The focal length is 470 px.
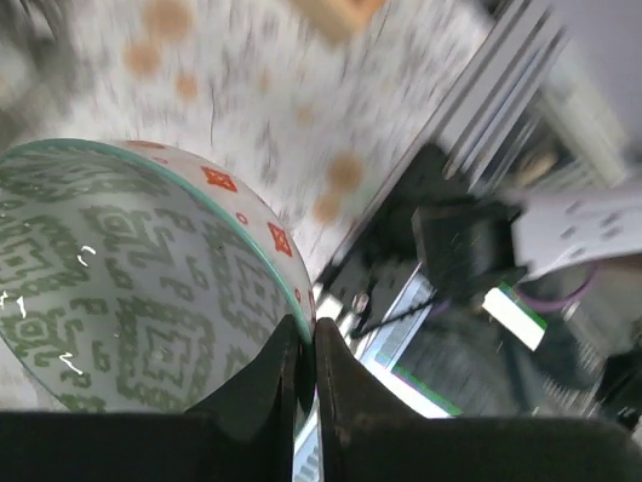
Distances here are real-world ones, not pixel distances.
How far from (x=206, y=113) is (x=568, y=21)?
432 millimetres

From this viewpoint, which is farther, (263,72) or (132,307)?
(263,72)

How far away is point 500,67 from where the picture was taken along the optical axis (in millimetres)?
517

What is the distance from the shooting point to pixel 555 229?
34.1 cm

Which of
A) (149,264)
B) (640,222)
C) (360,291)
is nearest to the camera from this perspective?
(149,264)

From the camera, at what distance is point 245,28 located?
1.339 feet

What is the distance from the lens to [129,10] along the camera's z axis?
0.369 metres

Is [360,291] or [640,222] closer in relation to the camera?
[640,222]

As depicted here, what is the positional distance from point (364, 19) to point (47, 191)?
326mm

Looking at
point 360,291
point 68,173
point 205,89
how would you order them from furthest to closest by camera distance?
point 360,291 → point 205,89 → point 68,173

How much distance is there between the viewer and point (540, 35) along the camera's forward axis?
1.762ft

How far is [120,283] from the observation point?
17.5 cm

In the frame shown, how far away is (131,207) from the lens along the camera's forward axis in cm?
16.1

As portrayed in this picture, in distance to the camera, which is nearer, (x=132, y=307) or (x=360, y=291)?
(x=132, y=307)

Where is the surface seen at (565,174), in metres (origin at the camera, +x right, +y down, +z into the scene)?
(0.301, -0.081, 0.581)

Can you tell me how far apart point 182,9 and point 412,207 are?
10.45 inches

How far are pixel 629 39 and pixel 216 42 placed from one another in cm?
43.9

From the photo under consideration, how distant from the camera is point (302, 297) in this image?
12.4 centimetres

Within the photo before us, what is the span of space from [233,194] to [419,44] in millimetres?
420

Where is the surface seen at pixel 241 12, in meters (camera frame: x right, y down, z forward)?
(-0.068, -0.196, 0.406)

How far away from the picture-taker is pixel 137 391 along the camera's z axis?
0.173 m

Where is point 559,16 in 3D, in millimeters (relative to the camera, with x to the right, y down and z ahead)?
(273, -258, 543)

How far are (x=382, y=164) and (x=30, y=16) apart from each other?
31.6 cm
